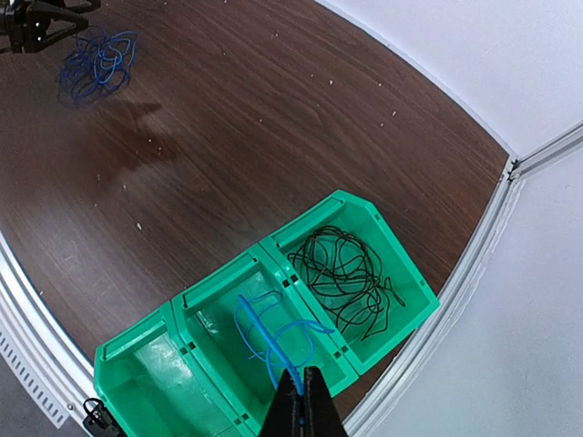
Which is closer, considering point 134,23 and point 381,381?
point 381,381

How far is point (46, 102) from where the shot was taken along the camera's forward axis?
1.283ft

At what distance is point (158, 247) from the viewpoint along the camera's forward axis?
0.363 meters

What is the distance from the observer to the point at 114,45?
0.435 meters

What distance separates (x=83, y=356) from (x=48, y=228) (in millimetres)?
186

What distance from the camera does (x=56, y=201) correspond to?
1.166ft

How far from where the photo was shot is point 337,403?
34.7cm

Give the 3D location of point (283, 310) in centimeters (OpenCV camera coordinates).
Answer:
(-1.5, 11.3, 35.9)

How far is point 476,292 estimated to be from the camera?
1.346ft

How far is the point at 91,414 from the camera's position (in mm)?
288

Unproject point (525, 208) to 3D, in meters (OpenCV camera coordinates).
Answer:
(0.398, -0.015, 0.435)

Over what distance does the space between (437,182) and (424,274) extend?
0.475 ft

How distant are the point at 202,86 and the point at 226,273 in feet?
0.948

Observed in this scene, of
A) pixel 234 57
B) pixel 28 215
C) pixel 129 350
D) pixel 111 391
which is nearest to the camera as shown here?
pixel 111 391

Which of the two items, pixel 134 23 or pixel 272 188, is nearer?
pixel 272 188

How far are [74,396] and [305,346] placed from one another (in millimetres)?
326

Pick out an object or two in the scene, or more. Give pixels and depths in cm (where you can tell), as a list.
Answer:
- green bin [222, 278]: 33.3 cm
- blue cable [265, 332]

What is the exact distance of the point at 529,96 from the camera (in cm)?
39.5
